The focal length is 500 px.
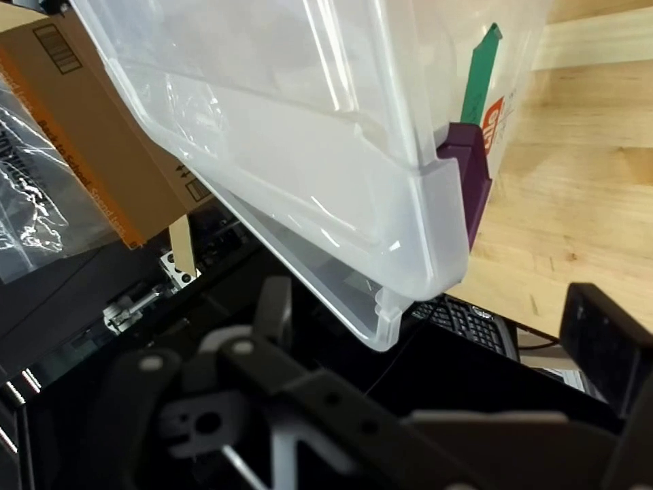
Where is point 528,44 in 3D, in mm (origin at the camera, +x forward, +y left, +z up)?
(302, -124, 122)

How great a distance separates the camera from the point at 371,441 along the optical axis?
80 mm

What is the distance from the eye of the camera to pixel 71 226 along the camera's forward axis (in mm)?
914

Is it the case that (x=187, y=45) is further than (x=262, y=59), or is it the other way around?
(x=187, y=45)

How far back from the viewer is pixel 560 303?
430 millimetres

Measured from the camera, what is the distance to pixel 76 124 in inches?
30.90

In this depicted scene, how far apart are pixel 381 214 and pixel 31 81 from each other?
0.751 metres

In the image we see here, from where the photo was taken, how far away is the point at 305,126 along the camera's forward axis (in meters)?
0.228

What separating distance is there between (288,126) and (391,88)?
3.41 inches

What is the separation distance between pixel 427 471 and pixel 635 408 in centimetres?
4.5

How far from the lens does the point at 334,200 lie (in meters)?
0.243

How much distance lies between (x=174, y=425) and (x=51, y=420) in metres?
1.422

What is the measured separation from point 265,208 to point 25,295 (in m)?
4.735

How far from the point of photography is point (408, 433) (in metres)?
0.081

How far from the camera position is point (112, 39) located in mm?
412

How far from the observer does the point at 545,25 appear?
0.292 m

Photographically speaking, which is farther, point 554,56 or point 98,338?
point 98,338

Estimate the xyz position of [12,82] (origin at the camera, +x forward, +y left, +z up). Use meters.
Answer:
(0.741, 0.458, 0.237)

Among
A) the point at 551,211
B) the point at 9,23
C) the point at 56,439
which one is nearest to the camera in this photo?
the point at 551,211

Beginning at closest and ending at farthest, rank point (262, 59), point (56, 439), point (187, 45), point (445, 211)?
1. point (445, 211)
2. point (262, 59)
3. point (187, 45)
4. point (56, 439)

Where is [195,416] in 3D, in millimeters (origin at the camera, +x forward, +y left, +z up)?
(110, 29, -37)

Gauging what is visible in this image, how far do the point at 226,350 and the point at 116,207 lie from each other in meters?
0.766
